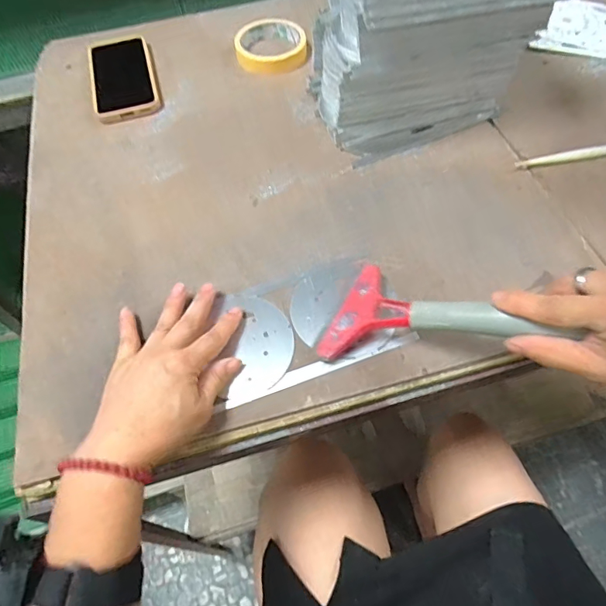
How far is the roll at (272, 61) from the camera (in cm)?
59.4
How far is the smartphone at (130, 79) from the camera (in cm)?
59.1
